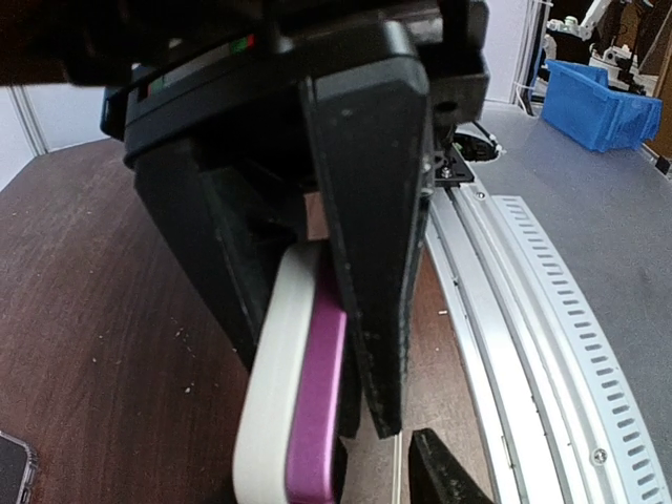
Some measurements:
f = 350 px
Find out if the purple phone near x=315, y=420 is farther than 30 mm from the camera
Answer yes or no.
yes
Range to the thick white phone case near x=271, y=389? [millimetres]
about 61 mm
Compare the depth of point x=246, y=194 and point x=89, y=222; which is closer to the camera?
point x=246, y=194
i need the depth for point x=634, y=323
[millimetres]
about 234 mm
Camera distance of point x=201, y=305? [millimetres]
about 261 mm
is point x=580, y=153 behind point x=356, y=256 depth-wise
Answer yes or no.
yes
